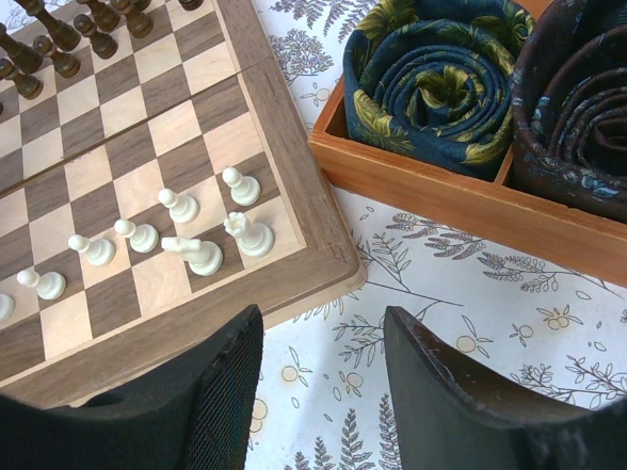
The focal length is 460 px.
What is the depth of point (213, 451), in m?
0.086
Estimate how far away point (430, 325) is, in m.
0.225
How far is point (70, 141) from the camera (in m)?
0.292
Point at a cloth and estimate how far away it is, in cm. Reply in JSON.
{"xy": [433, 48], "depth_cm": 22.2}
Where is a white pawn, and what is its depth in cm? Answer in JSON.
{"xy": [244, 185], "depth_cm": 23.9}
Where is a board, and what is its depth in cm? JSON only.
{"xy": [125, 135], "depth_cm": 28.1}
